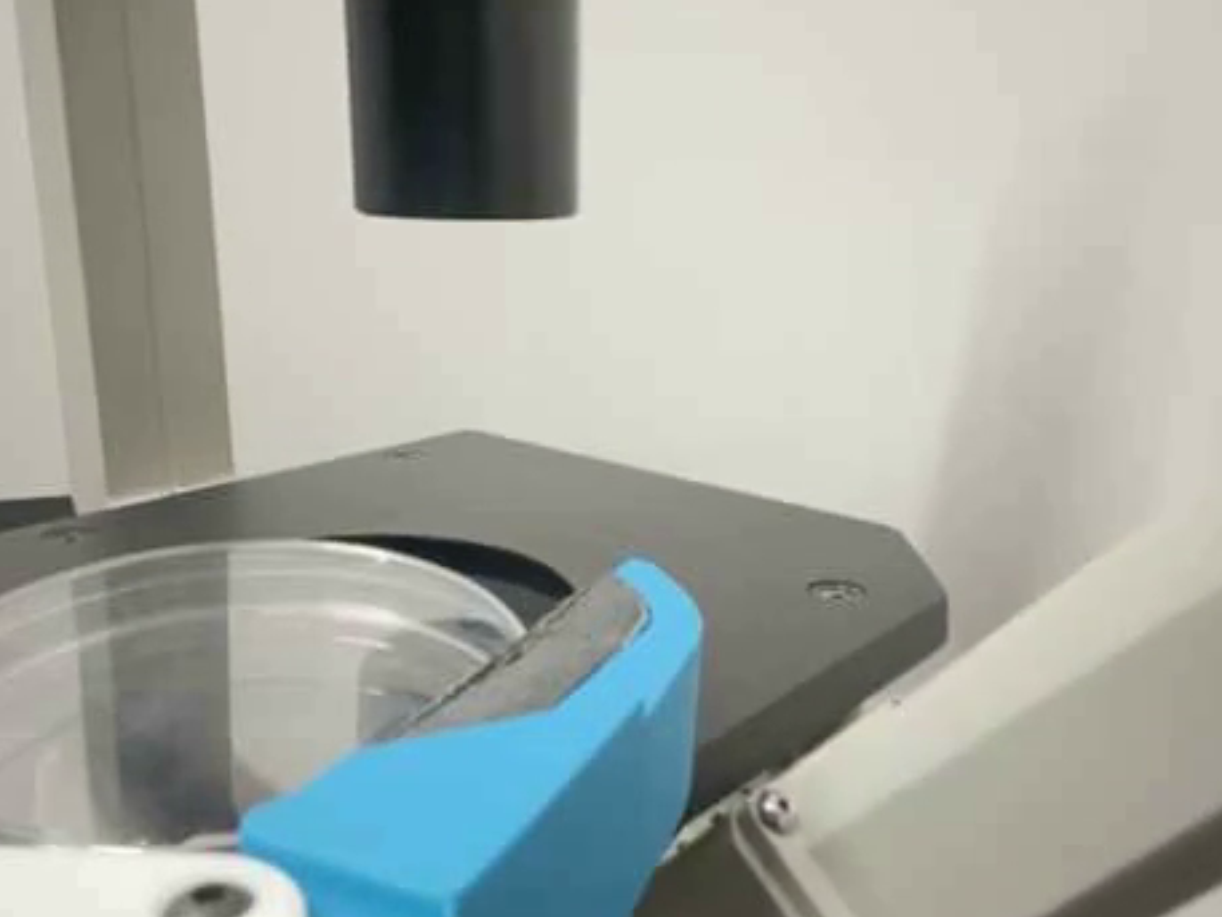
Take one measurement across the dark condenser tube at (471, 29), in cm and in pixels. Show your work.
True size ≈ 4.2 cm
Edges: (348, 29), (576, 29)
Size in pixels = 576 − 348 = 228 px
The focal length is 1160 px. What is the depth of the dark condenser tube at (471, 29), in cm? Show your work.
Depth = focal length × true size / size in pixels = 1160 × 4.2 / 228 = 21.4 cm
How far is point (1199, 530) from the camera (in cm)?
15.0
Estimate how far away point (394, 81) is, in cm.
21.5
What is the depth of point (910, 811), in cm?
17.2
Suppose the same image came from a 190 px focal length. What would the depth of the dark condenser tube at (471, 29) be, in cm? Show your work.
Depth = focal length × true size / size in pixels = 190 × 4.2 / 228 = 3.5 cm
